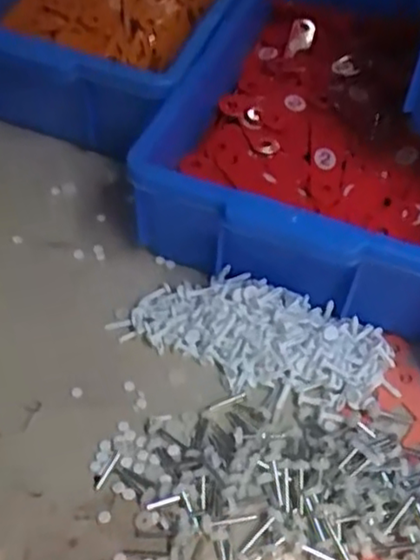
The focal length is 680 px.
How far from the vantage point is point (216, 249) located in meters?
0.48

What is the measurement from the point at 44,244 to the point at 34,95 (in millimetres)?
114

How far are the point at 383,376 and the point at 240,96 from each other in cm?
25.9

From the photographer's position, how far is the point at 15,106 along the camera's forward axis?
566mm

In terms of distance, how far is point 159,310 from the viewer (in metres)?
0.49

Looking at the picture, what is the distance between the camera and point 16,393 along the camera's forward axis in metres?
0.45

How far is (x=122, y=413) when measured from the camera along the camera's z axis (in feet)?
1.47

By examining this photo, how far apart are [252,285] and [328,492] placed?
0.15m

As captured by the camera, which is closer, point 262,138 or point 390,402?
point 390,402

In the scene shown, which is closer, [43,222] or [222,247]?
[222,247]

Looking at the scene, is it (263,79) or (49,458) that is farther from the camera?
(263,79)

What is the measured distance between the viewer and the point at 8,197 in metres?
0.54

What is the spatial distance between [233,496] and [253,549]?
1.30 inches

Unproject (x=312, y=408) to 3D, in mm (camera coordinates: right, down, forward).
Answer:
(69, 87, 451)

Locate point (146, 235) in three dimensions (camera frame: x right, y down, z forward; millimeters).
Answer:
(-45, -31, 489)

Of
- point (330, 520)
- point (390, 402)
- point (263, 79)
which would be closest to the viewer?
point (330, 520)

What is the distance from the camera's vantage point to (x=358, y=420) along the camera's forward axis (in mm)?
442

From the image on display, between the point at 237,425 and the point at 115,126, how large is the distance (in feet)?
0.92

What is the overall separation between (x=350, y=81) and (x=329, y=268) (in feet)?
0.67

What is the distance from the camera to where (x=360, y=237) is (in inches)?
16.68

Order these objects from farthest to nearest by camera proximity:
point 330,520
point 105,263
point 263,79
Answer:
point 263,79, point 105,263, point 330,520

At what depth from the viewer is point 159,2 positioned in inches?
25.09

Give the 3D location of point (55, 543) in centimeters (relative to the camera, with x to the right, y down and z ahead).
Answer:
(-9.1, 15.4, 39.1)
